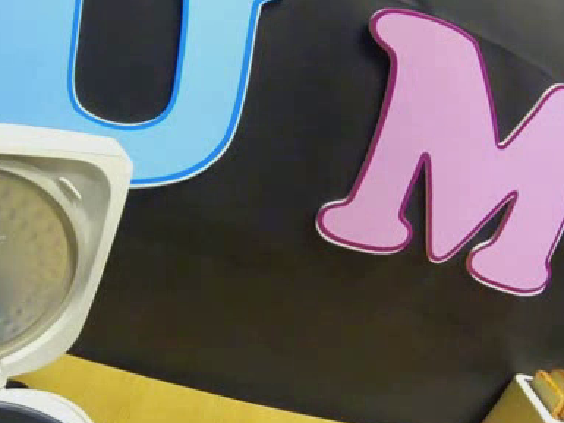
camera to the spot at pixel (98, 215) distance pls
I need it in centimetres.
about 33.0 centimetres
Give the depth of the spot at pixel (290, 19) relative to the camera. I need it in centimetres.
about 45.3 centimetres
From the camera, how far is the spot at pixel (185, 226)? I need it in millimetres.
about 529 millimetres
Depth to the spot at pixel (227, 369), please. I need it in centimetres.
about 64.8 centimetres
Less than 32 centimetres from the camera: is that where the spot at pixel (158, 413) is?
no
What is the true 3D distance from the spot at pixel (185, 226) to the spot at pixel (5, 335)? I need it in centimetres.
about 25.5 centimetres
